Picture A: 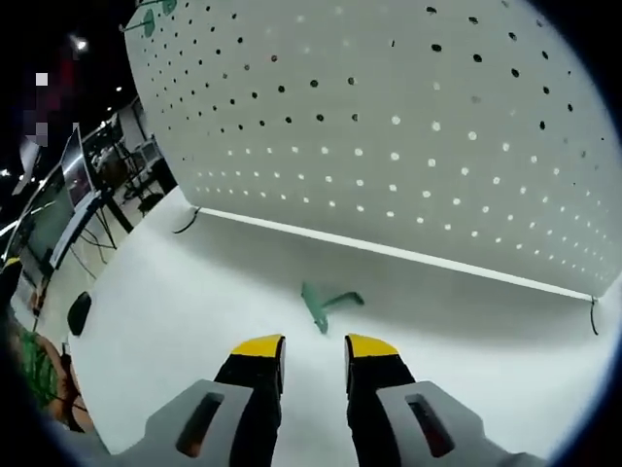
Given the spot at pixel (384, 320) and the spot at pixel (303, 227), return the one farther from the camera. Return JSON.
{"result": "spot at pixel (303, 227)"}
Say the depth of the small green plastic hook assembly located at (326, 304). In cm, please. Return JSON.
{"result_cm": 16.7}
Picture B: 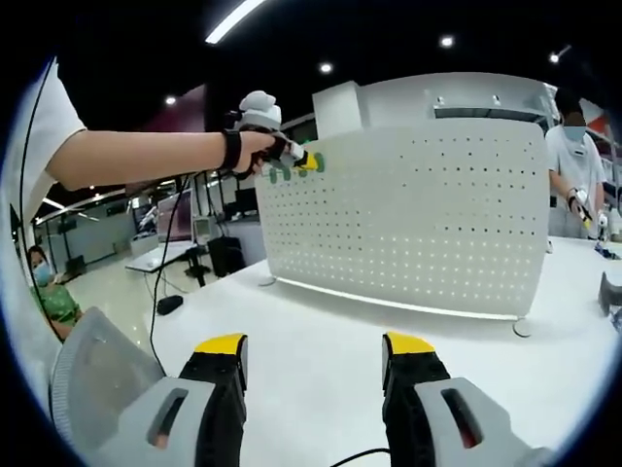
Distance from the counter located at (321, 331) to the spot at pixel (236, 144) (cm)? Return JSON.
{"result_cm": 35.2}
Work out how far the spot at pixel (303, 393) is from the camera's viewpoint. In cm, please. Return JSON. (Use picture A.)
{"result_cm": 11.9}
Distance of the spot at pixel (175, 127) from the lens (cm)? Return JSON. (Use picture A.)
{"result_cm": 18.2}
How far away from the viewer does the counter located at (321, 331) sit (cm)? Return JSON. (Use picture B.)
{"result_cm": 37.1}
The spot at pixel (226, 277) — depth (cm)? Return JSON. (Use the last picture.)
{"result_cm": 69.9}
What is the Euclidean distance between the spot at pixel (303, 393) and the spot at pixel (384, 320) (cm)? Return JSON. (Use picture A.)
{"result_cm": 8.4}
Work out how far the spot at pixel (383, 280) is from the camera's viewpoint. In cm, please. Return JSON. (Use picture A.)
{"result_cm": 17.4}
